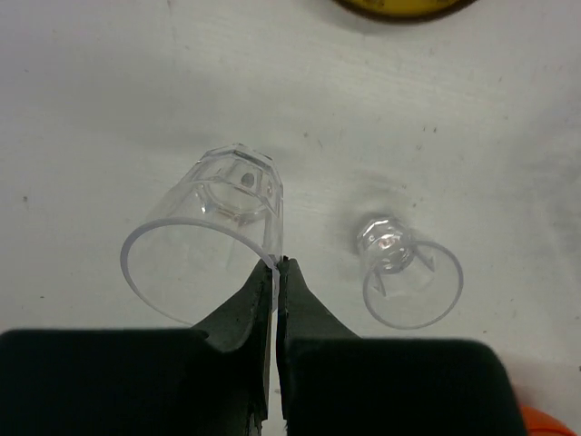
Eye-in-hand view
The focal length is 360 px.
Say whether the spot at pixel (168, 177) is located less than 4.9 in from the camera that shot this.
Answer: No
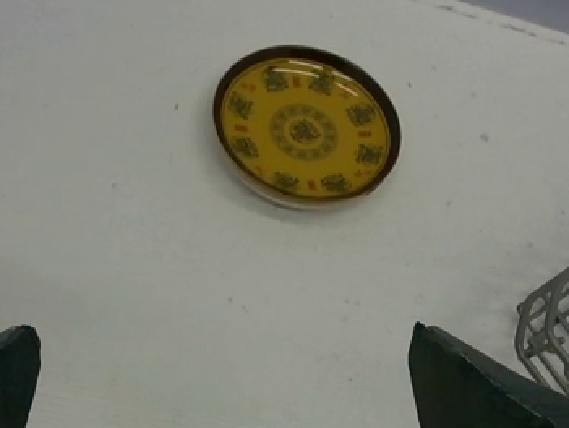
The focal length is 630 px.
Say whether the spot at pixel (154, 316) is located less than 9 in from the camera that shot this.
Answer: No
